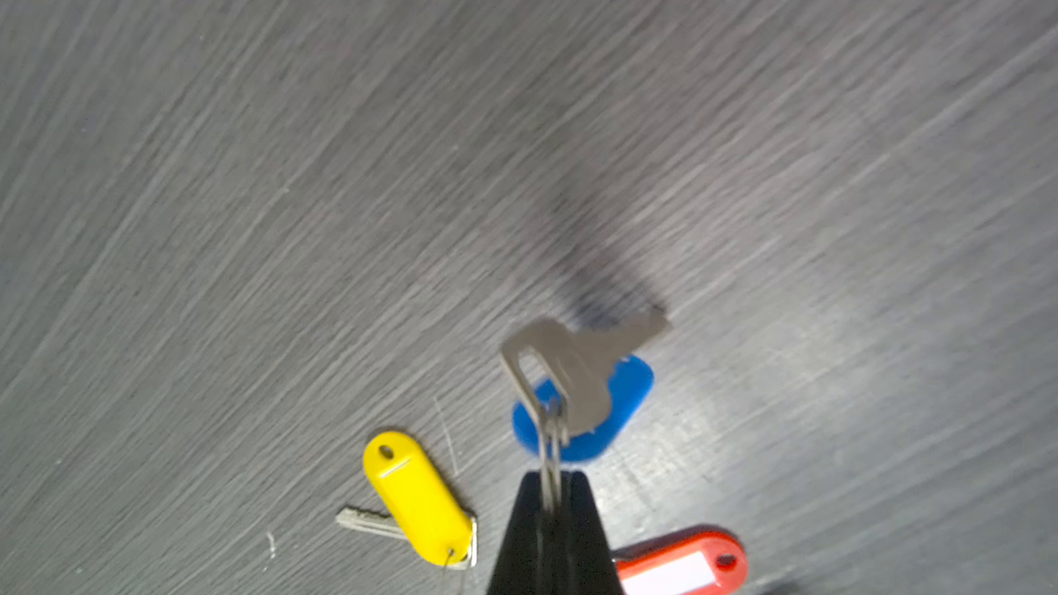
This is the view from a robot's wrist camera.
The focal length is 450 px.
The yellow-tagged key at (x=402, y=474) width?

2.1 cm

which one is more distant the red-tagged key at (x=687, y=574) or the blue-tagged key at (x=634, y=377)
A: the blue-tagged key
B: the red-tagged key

B

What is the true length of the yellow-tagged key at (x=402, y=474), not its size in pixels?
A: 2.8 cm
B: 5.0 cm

B

